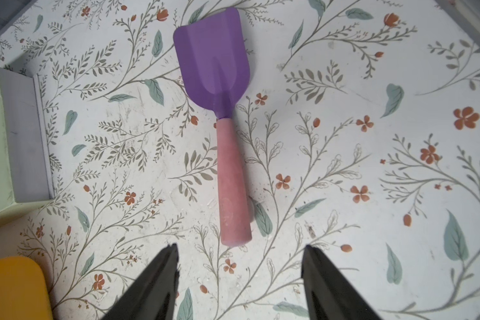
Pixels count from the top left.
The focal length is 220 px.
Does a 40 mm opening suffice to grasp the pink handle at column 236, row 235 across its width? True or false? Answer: true
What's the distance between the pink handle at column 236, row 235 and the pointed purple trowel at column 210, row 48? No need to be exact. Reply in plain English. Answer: The direct distance between the pink handle at column 236, row 235 and the pointed purple trowel at column 210, row 48 works out to 164 mm.
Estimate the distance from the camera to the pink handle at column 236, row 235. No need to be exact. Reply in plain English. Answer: From where the picture was taken, the pink handle at column 236, row 235 is about 169 mm away.
